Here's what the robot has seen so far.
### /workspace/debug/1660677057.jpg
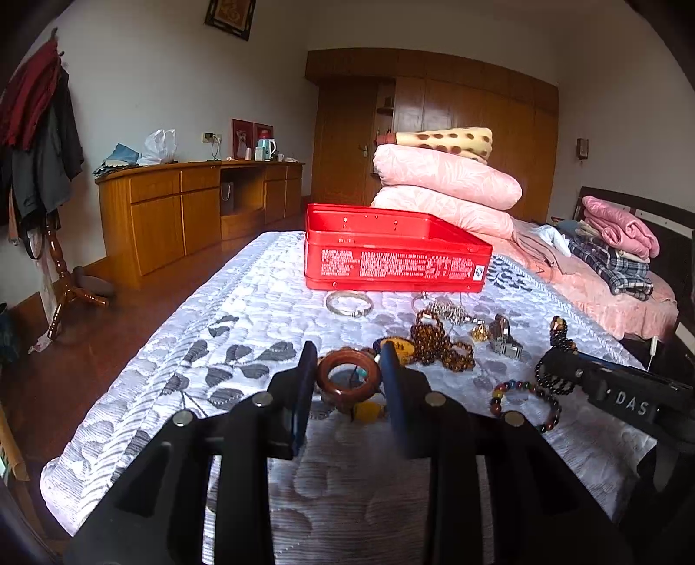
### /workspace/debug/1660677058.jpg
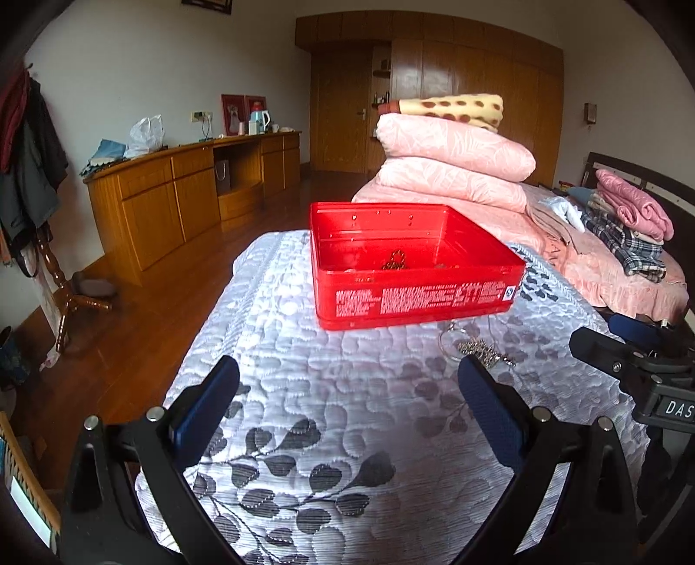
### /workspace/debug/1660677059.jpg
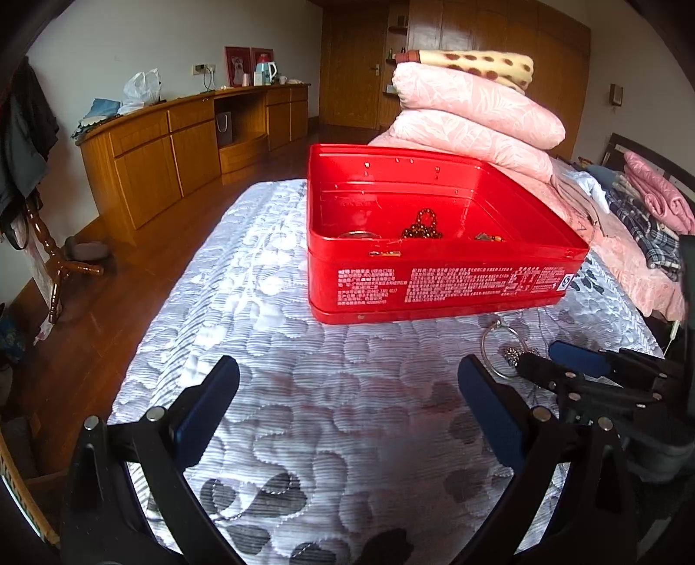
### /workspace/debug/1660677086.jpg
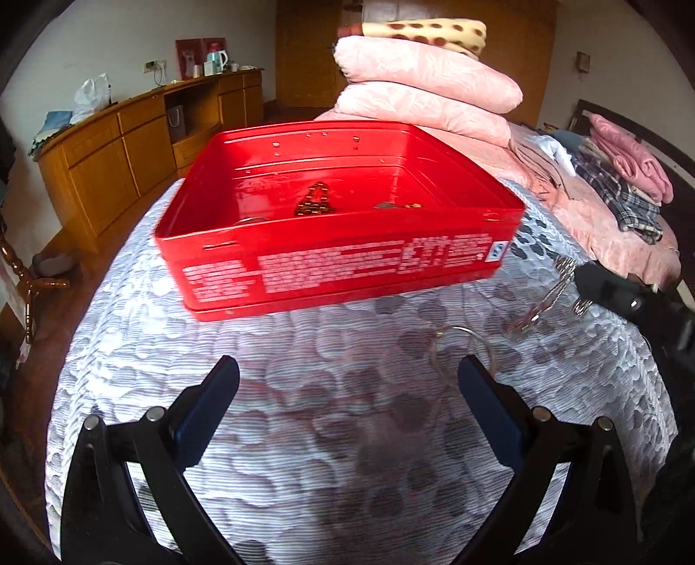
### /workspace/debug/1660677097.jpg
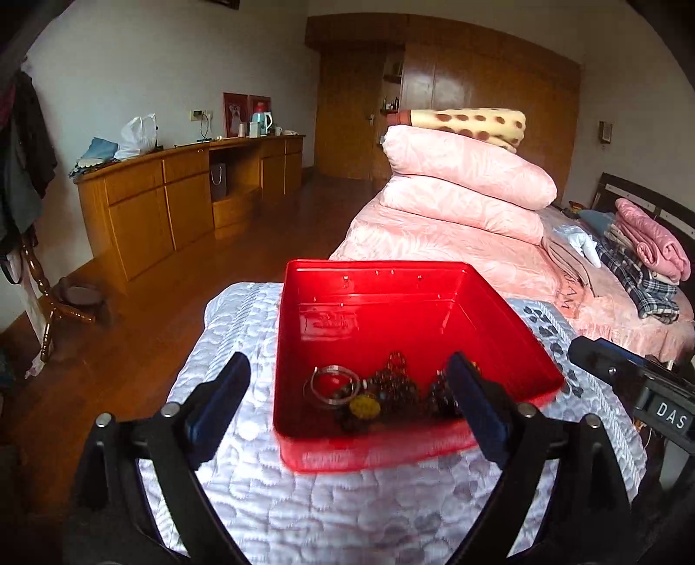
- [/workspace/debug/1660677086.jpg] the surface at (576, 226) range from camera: 64.4 centimetres
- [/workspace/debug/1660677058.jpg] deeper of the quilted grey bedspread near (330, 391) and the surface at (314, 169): the surface at (314, 169)
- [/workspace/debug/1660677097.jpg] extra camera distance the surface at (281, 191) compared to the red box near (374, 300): 205.4 centimetres
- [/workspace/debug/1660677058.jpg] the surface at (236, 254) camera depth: 152.8 centimetres
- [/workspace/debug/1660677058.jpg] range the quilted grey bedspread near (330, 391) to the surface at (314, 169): 428.8 centimetres
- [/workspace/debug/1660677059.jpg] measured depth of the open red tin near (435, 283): 16.5 centimetres
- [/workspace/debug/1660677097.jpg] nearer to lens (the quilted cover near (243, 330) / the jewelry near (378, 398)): the jewelry
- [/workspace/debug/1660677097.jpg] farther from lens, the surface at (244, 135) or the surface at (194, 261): the surface at (244, 135)
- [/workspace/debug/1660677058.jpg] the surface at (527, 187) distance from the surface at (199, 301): 236.2 centimetres
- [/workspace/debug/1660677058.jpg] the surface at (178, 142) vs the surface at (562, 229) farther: the surface at (178, 142)
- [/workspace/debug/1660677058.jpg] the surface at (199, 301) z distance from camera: 112.9 centimetres
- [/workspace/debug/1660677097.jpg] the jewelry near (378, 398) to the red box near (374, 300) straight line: 15.6 centimetres
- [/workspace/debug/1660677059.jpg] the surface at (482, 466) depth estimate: 11.0 centimetres
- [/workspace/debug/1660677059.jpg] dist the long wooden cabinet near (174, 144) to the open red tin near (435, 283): 159.1 centimetres
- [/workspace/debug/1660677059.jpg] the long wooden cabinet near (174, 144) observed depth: 109.3 centimetres
